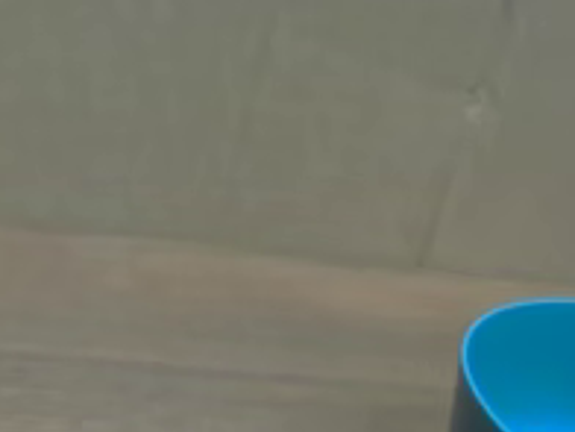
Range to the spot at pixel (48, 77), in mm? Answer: about 573 mm
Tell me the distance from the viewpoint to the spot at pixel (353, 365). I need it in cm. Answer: about 52.2 cm
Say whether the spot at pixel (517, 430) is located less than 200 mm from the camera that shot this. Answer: nope
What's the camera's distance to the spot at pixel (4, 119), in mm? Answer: about 575 mm
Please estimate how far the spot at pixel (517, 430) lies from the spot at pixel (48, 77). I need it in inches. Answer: about 13.2 in
